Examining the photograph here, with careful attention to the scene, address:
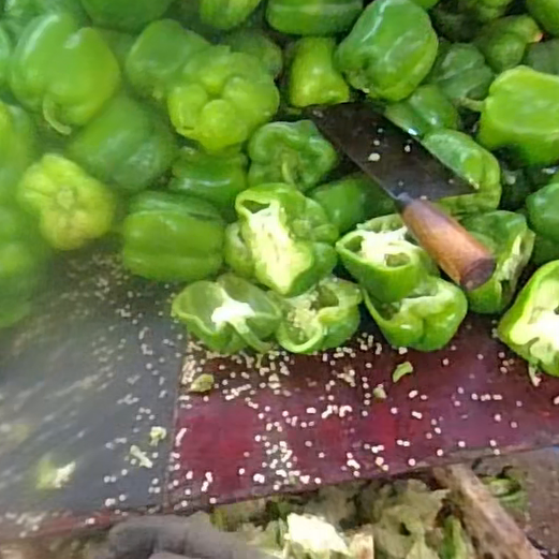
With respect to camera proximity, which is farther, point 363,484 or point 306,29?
point 306,29

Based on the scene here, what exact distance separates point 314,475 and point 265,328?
0.424 feet

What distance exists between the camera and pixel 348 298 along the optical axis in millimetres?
585

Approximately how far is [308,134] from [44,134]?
0.838 ft

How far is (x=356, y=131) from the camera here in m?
0.694

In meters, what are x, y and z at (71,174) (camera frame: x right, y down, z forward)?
(-0.195, -0.098, 0.590)

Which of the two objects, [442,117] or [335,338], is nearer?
[335,338]

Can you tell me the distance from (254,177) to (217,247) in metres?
0.082

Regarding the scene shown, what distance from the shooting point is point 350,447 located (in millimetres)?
539

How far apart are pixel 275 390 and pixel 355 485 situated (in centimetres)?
12.3

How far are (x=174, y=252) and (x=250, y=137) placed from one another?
13.2 cm

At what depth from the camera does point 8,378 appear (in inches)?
22.56

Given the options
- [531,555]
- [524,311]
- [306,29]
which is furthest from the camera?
[306,29]

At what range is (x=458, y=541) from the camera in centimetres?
55.6

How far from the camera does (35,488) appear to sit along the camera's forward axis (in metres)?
0.505

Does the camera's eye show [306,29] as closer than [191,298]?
No

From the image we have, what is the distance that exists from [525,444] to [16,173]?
1.680 ft

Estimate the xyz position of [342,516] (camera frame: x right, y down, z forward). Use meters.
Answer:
(0.057, 0.214, 0.585)

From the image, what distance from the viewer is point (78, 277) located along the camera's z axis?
641 millimetres

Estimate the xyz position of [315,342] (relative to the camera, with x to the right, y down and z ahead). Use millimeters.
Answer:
(32, 56, 568)

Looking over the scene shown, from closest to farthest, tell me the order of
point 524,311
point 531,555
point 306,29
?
point 531,555
point 524,311
point 306,29

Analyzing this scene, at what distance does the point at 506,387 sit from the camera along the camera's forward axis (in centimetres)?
57.9

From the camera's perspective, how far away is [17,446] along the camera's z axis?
531 millimetres
